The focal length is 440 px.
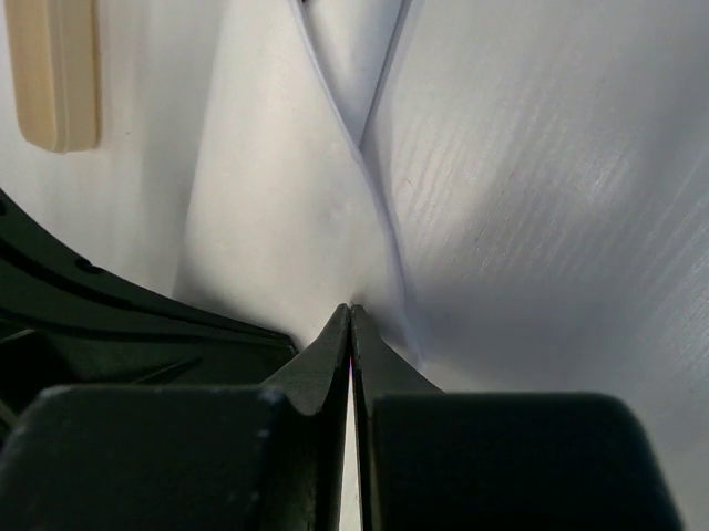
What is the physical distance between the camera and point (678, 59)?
0.089 metres

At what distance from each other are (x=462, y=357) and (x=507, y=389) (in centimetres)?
1.6

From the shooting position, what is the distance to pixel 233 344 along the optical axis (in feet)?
0.503

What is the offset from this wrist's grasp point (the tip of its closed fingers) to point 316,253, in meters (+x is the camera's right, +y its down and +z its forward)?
(-0.013, -0.022, 0.019)

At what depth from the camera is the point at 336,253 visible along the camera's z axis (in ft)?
0.522

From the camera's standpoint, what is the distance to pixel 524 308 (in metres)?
0.118

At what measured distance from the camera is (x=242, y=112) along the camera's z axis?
0.586 ft

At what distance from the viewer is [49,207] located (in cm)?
28.9

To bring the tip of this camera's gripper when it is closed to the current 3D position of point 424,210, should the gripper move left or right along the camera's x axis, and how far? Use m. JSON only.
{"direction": "right", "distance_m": 0.023}

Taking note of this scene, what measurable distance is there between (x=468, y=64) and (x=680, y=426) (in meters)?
0.104

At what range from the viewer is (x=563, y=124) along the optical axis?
10.4cm

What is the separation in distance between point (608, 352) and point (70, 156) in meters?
0.289

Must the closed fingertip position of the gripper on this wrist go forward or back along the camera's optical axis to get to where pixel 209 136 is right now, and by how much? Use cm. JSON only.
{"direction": "forward", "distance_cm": 4.2}

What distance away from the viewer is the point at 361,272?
0.150 m

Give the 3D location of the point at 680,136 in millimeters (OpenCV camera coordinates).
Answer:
(69, -27, 91)

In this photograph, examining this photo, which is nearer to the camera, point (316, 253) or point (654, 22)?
point (654, 22)

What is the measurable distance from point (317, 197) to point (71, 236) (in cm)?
20.2

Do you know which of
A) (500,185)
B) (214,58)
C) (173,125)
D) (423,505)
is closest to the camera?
(423,505)

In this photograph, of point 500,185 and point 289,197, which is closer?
point 500,185

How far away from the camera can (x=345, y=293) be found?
0.158 meters

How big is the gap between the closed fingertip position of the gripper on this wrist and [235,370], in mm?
47

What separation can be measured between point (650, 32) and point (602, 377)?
0.264 feet

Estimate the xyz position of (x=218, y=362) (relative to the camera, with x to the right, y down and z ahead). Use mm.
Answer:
(-49, 35, 154)

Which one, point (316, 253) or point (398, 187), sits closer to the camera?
point (398, 187)

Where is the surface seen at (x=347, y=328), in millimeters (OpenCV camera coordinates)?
(-3, 19, 129)

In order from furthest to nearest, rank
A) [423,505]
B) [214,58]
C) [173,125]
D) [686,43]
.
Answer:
[173,125], [214,58], [686,43], [423,505]

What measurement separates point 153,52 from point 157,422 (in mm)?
203
